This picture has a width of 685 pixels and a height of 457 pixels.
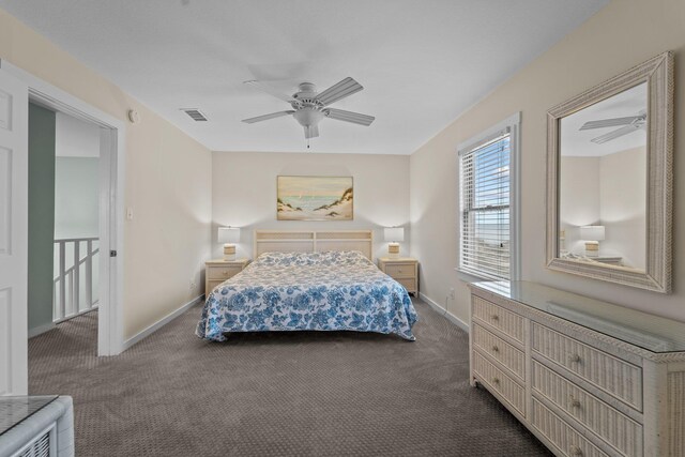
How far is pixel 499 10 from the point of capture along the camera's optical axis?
188cm

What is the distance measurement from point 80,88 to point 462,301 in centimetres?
419

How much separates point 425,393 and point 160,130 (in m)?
3.91

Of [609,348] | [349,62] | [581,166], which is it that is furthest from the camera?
[349,62]

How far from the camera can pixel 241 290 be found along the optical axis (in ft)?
10.9

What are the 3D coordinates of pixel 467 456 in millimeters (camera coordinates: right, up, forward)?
(672, -1228, 1691)

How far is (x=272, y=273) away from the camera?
4.20m

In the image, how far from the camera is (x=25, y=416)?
0.75m

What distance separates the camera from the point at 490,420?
1985 mm

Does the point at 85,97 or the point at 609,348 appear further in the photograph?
the point at 85,97

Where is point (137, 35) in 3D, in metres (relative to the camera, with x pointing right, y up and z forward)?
(-1.40, 1.32, 2.15)

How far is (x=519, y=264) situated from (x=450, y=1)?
79.1 inches

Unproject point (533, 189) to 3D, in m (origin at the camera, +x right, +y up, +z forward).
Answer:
(1.50, 0.30, 2.46)

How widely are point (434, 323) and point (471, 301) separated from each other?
5.25ft

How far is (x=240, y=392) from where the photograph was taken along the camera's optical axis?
233cm

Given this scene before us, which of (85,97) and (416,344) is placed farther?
(416,344)

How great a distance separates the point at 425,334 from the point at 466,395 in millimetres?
1245

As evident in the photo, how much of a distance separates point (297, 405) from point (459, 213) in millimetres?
2675

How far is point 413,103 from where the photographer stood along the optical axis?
3.32 meters

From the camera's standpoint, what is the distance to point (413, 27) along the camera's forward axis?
2.04m

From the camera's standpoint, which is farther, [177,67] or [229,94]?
[229,94]

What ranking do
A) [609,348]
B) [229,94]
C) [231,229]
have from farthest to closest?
1. [231,229]
2. [229,94]
3. [609,348]

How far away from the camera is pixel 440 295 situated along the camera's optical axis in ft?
14.2
